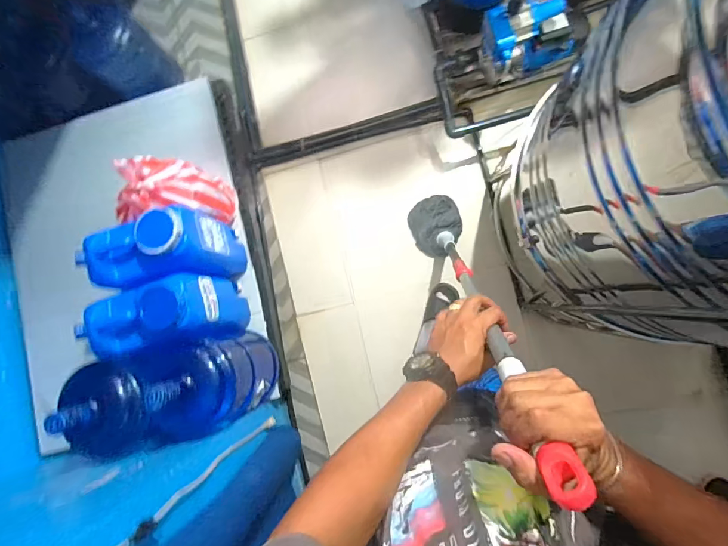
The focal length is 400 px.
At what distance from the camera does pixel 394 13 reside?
5.748ft

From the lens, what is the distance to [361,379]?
158.5 centimetres

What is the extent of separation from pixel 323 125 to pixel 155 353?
1147mm

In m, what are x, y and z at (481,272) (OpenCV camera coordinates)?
(0.464, -0.004, 1.564)

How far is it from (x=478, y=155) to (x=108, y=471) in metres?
1.599

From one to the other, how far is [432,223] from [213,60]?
4.089 feet

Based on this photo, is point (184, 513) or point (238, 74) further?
point (238, 74)

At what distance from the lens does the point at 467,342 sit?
21.31 inches

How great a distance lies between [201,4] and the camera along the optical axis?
1738 mm

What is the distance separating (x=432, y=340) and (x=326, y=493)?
0.256 metres

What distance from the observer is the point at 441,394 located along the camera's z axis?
513 millimetres

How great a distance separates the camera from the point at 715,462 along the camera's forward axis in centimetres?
145.0

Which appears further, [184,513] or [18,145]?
[18,145]

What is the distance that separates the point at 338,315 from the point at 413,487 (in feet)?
3.895

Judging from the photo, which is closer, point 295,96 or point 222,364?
point 222,364

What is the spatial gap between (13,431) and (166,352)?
2.888 feet

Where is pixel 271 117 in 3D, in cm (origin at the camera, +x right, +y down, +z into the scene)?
(-39.8, -67.1, 169.5)

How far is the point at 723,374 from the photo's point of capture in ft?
4.867

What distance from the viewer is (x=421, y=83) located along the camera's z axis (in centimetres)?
170.6

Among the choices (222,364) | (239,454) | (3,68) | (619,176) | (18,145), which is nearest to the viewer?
(619,176)

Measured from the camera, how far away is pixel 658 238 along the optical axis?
570mm

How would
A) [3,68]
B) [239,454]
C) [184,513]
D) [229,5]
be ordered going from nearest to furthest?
[184,513]
[239,454]
[3,68]
[229,5]

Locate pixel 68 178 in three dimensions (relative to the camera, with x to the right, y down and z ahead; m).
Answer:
(-1.214, -0.392, 1.623)
